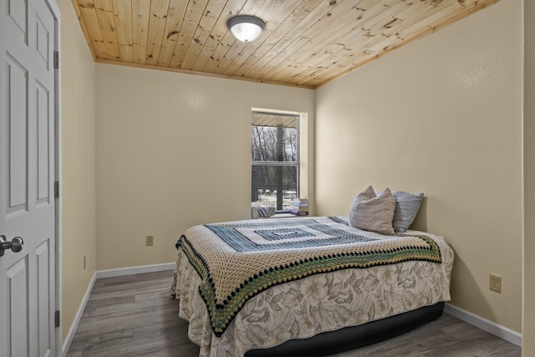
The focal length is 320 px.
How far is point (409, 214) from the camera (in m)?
2.875
